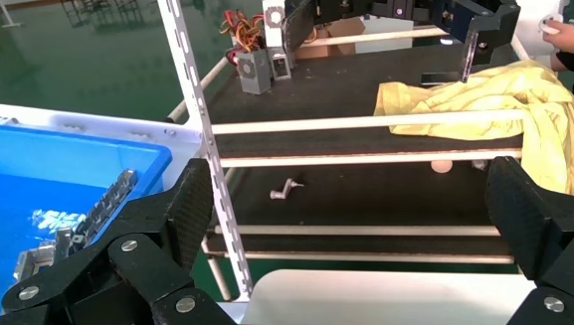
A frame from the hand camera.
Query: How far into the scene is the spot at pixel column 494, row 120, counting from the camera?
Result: 108.0 centimeters
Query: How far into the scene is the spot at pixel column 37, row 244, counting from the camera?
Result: 52.0 centimeters
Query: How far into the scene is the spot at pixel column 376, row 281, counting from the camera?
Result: 78.6 centimeters
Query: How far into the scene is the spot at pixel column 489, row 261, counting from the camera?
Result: 130.6 centimeters
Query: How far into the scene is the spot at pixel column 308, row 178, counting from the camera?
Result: 172.4 centimeters
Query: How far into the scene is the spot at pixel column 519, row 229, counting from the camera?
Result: 13.1 centimeters
